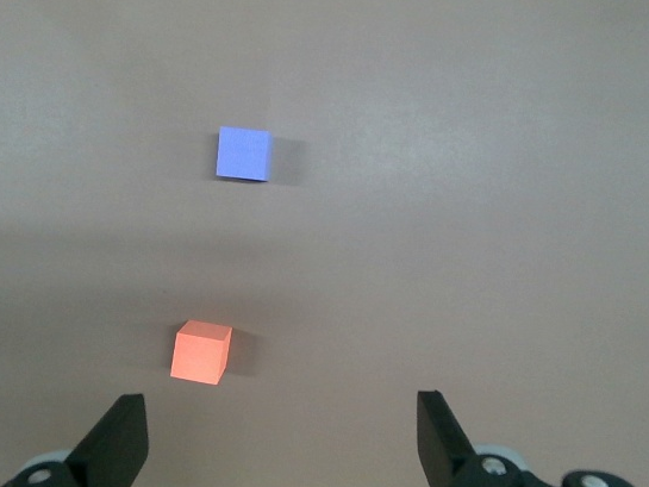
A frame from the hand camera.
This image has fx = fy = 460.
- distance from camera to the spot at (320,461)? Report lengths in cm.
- Looks like 68.2 cm.
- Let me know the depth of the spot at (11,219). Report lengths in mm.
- Close to 626 mm.
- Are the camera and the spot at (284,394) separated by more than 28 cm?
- yes
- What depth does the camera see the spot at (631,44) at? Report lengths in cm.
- Roughly 60.2 cm from the viewpoint.
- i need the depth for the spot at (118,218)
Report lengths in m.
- Close to 0.627 m.
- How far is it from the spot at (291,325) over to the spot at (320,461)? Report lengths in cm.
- 21.1 cm
